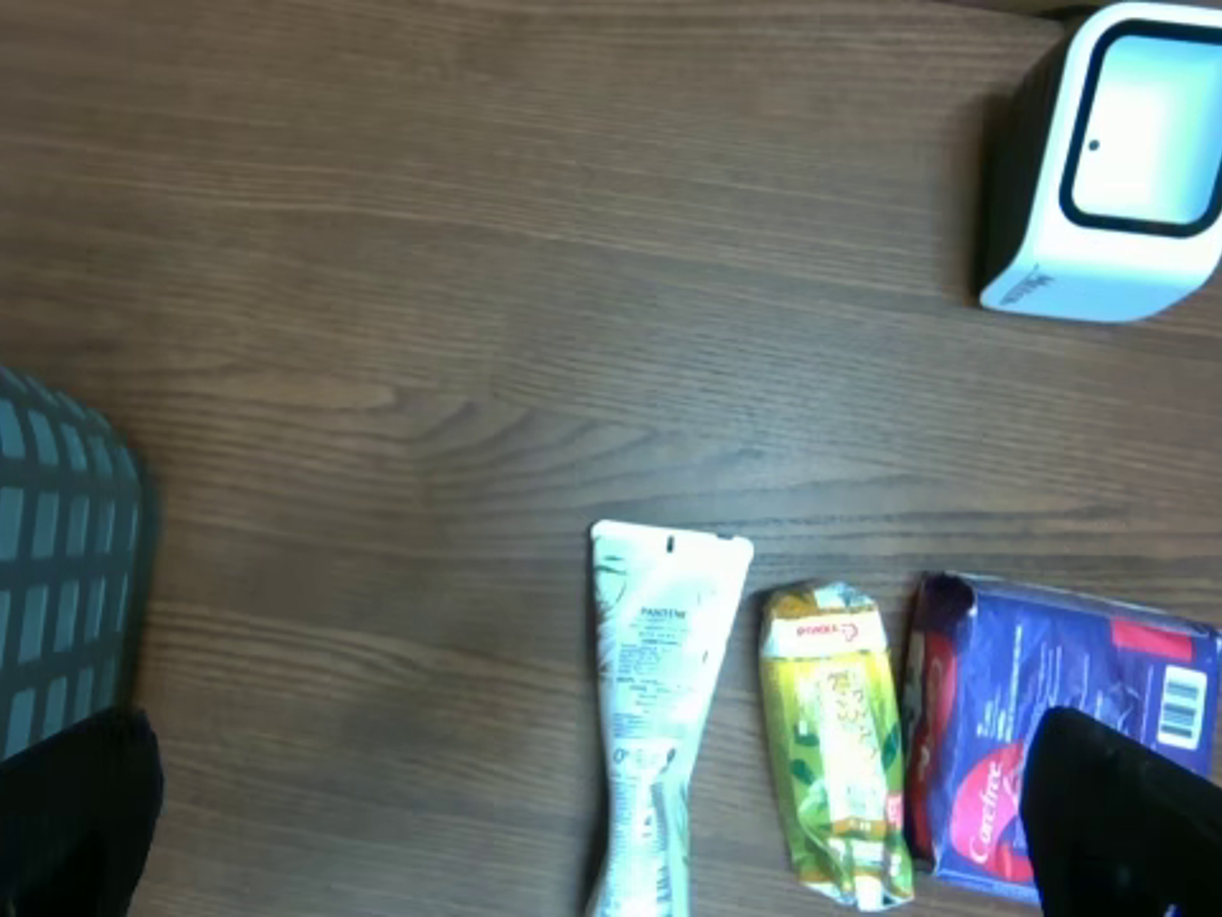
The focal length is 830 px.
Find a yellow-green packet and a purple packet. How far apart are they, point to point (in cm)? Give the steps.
Yellow-green packet: pixel (826, 673), depth ≈ 36.5 cm
Purple packet: pixel (1024, 650), depth ≈ 35.1 cm
Difference across the image ≈ 8.2 cm
Depth difference = 36.5 - 35.1 = 1.4 cm
Distance = sqrt(difference across the image^2 + depth difference^2) = sqrt(8.2^2 + 1.4^2) = 8.3 cm
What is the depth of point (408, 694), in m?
0.41
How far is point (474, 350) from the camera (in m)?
0.42
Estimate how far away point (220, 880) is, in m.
0.40
